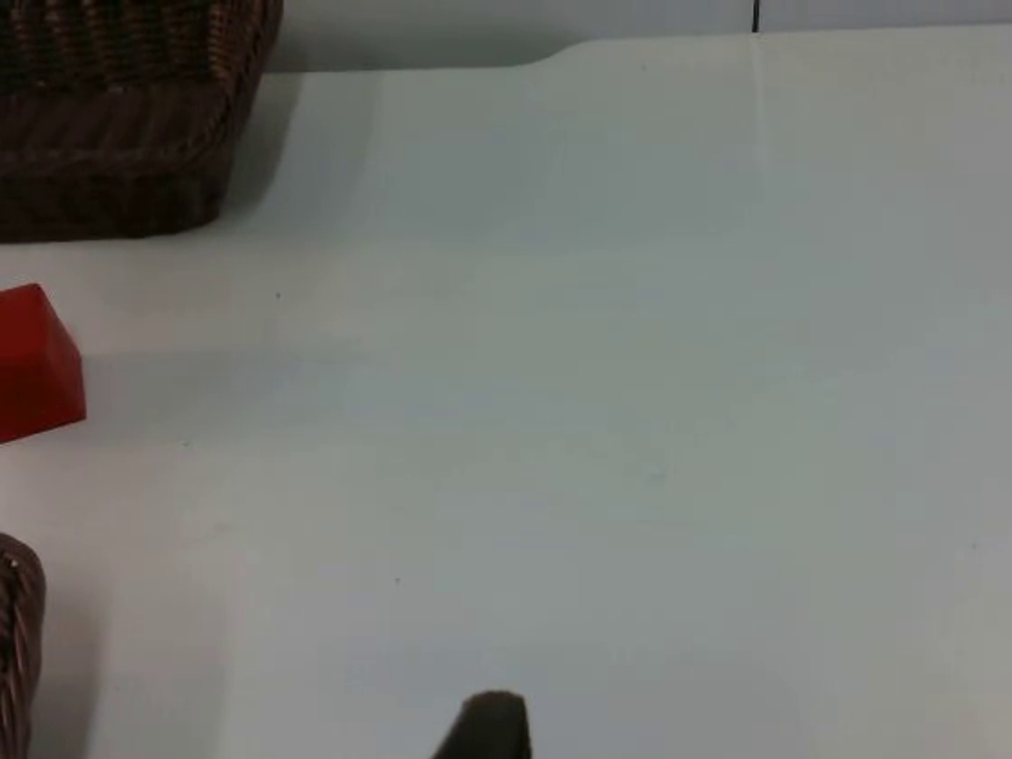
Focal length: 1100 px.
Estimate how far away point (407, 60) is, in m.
0.743
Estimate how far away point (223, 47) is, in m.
0.683
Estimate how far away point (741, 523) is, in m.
0.476
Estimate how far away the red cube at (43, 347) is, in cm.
52.3
